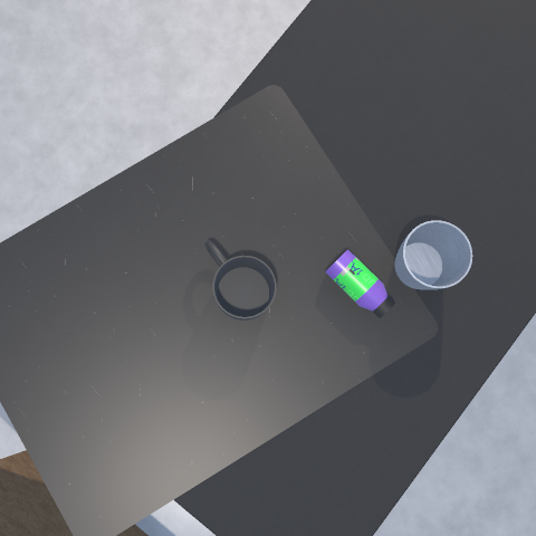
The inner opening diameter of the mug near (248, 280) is 77 millimetres.
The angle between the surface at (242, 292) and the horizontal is 0°.
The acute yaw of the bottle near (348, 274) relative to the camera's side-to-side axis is 45°.
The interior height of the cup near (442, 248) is 85 millimetres.
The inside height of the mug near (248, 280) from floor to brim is 64 millimetres.
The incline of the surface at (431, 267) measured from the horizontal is 0°.
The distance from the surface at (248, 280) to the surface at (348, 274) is 136 millimetres.
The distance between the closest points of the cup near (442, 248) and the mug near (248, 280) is 161 millimetres.
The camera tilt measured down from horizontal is 80°.
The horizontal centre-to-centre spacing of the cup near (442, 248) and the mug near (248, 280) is 244 millimetres.
